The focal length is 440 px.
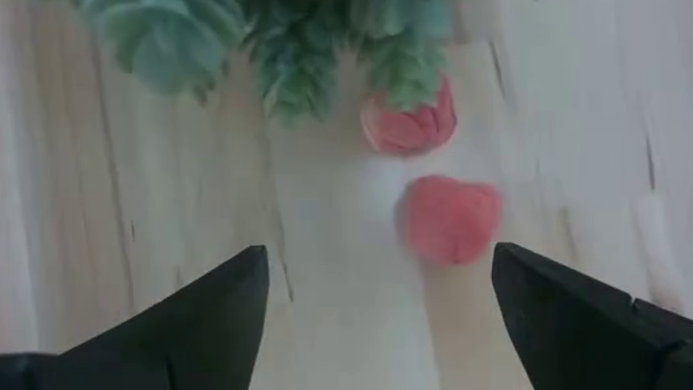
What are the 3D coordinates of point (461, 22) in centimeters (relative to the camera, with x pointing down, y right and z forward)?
(-6.1, 4.0, 15.4)

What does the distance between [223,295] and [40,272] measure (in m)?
0.109

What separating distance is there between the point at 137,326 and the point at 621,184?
157mm

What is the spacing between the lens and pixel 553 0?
15.6cm

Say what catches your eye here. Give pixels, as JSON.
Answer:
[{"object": "green bushy ball", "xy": [298, 6]}]

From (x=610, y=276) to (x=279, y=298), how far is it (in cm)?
11.4

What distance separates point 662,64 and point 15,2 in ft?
0.756

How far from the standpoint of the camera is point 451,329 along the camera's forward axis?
0.151m

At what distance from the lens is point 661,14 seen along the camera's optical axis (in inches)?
6.18

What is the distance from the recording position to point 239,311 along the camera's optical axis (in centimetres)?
8.4

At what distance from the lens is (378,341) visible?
0.150 meters

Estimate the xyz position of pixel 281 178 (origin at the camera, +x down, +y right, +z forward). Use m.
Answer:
(-0.006, -0.022, 0.150)

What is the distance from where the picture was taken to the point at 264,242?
0.149m

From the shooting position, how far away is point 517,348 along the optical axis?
3.78 inches

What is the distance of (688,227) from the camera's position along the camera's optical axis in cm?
15.5
